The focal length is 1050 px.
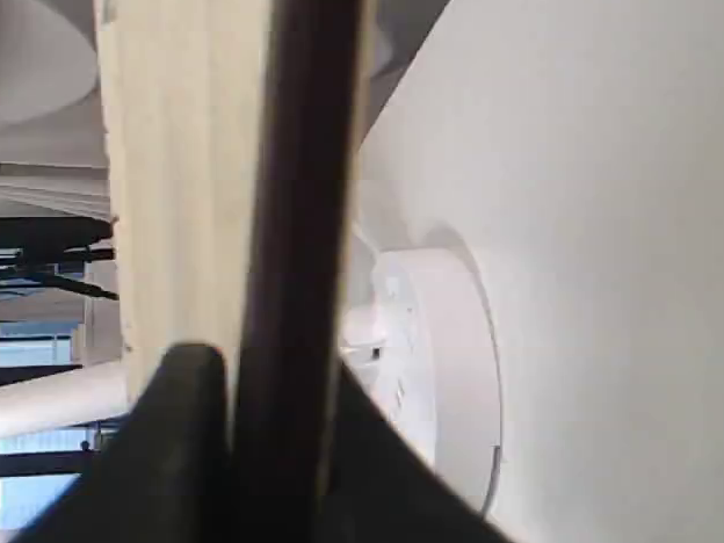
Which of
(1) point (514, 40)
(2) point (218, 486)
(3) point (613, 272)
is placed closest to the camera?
(2) point (218, 486)

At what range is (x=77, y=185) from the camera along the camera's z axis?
2585 mm

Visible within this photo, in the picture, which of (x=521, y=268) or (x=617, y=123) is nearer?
(x=617, y=123)

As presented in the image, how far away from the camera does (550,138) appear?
0.437m

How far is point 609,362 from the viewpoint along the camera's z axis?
1.308ft

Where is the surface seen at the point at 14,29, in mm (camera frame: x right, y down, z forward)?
(-679, -471, 1977)

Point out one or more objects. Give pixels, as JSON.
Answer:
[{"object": "guard", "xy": [311, 100]}]

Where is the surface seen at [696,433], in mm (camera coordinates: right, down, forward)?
(102, 49, 347)

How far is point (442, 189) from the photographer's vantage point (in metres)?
0.569

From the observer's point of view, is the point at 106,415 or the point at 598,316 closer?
the point at 598,316

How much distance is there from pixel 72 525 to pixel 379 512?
0.023 metres

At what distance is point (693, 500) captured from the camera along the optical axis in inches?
13.80

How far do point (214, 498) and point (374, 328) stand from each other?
1.612 feet

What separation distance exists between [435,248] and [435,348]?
0.072 meters

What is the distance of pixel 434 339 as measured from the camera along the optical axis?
503mm

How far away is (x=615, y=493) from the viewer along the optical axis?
15.76 inches

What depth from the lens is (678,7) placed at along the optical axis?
342 millimetres

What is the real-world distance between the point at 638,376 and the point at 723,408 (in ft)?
0.159
